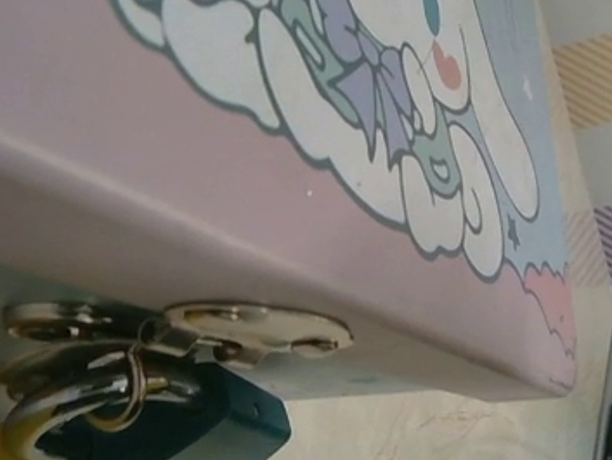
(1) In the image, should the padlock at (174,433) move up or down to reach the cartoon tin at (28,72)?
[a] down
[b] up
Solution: [b] up
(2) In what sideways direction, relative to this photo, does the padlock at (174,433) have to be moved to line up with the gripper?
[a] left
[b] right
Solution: [b] right
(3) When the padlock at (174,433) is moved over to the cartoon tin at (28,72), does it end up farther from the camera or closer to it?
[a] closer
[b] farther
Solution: [a] closer
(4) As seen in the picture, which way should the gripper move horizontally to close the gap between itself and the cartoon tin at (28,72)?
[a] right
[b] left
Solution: [b] left
